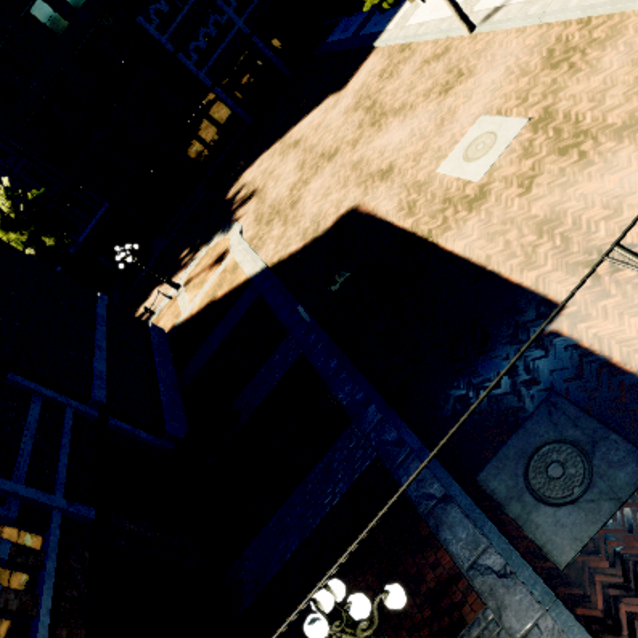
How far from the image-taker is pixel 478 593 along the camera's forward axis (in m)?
7.83

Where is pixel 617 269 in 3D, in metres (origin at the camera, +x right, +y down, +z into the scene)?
(5.37, -0.89, 9.15)

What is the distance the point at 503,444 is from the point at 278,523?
18.8ft

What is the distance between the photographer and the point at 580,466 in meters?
7.81

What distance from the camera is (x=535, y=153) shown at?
12402 millimetres

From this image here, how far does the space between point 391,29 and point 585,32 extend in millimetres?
12836

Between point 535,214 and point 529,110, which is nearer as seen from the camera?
point 535,214

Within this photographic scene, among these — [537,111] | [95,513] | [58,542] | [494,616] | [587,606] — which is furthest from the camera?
[537,111]

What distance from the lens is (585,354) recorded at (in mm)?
8736

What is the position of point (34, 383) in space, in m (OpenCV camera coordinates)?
(-7.56, 1.72, 13.80)

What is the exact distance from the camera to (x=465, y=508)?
8692mm

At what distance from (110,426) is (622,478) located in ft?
41.8

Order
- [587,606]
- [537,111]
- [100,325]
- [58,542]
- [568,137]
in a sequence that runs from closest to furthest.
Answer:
[587,606]
[58,542]
[568,137]
[537,111]
[100,325]

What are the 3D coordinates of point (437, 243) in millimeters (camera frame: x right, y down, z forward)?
(3113, -1962, 13351)

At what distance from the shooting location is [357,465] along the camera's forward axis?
11071mm

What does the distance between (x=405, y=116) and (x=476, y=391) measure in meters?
12.3

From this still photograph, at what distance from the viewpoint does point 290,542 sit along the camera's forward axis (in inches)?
446

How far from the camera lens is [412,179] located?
52.5 feet

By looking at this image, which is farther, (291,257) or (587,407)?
(291,257)

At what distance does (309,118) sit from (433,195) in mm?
14311

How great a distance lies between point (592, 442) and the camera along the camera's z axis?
7.88 meters

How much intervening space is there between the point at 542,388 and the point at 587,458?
1.53 metres

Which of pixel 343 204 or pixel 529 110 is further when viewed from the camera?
pixel 343 204
